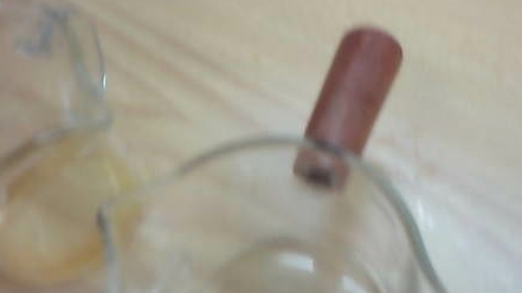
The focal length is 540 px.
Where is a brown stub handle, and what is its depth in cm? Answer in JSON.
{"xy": [367, 59], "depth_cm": 14.0}
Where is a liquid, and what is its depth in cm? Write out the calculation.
Location: (44, 230)
Opposite edges: (26, 282), (92, 137)
Span in pixels = sqrt((92 - 26)**2 + (282 - 137)**2) = 159 px
Real span ~ 5.1 cm
Depth = focal length * real span / span in pixels = 540 * 5.1 / 159 = 17.3 cm
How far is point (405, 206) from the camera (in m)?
0.166
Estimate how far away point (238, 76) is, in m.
0.198
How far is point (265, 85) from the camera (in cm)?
19.5
